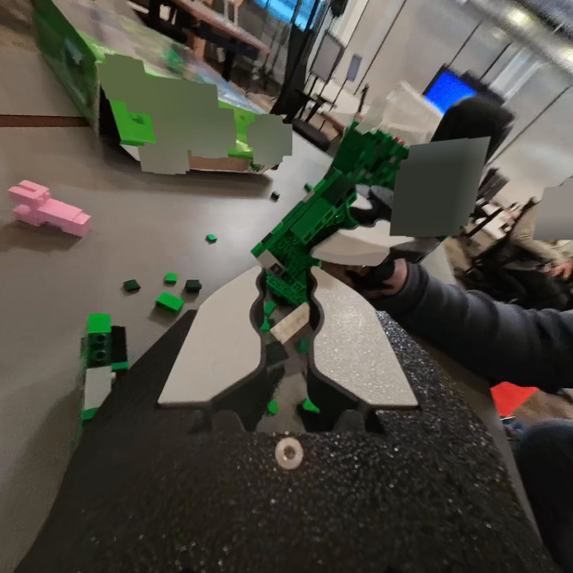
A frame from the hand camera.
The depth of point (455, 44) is 4.43 meters.
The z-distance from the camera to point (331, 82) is 4.82 meters.
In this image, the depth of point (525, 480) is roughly 0.29 meters.
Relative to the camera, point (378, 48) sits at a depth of 4.86 meters.
